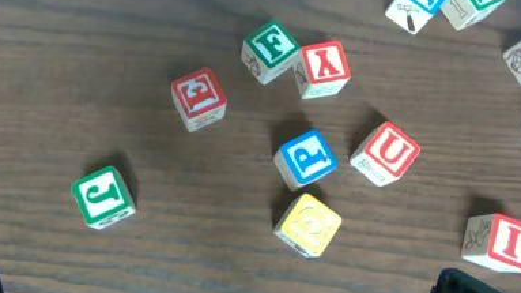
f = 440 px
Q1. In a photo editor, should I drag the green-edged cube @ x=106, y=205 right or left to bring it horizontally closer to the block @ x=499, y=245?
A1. Right.

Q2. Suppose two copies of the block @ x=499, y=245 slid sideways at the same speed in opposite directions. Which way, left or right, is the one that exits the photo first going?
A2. Right.

